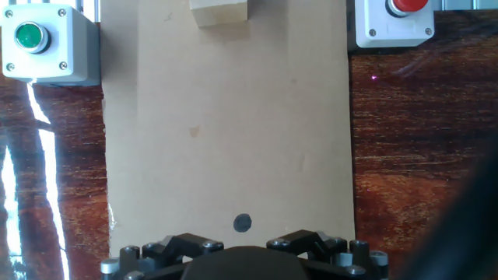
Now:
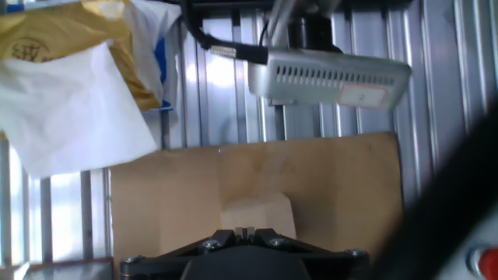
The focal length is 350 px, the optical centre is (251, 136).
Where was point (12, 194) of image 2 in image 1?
out of view
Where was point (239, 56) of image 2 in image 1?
out of view
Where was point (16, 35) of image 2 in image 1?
out of view
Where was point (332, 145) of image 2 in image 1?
out of view
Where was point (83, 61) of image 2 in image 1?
out of view
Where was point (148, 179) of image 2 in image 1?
out of view
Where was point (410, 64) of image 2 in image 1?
out of view
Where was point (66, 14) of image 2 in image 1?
out of view
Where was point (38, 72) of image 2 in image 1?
out of view
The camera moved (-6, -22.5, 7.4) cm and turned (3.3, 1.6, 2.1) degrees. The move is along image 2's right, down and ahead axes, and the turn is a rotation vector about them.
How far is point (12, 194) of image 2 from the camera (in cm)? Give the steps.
In image 1: out of view, so can't triangulate
Estimated depth ~ 34.5 cm
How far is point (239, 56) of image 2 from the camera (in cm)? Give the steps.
In image 1: out of view, so can't triangulate
Estimated depth ~ 17.4 cm
